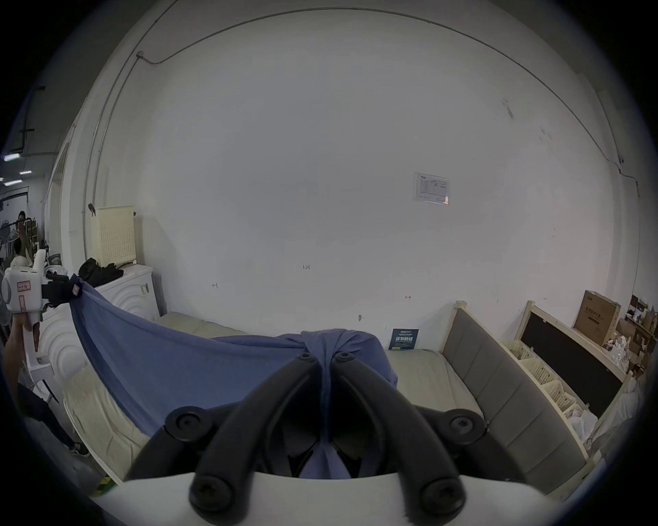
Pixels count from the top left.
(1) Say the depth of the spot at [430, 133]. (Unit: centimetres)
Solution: 86.6 centimetres
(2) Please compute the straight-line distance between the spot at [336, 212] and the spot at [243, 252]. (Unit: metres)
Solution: 0.600 metres
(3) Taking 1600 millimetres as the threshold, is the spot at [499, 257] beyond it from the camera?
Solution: No
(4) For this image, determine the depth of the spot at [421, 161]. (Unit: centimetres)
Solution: 91.3 centimetres
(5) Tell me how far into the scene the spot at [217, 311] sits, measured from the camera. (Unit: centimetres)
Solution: 120.4 centimetres
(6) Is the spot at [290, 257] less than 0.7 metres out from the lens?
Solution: No
